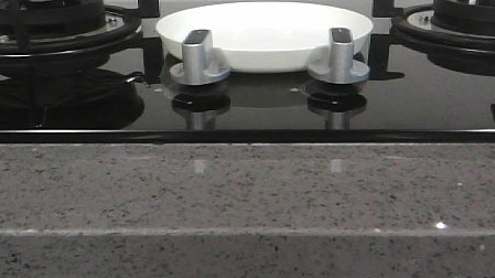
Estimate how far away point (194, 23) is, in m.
0.520
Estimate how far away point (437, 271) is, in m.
0.239
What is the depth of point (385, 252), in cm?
23.4
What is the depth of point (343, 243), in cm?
23.3
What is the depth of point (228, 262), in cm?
23.8
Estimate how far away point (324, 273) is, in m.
0.239
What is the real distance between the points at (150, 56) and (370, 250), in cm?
38.0
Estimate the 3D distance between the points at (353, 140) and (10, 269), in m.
0.188
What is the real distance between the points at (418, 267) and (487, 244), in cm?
3.1
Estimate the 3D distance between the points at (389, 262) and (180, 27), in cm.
33.4
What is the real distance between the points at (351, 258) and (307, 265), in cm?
1.9
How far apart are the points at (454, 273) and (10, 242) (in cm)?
19.5
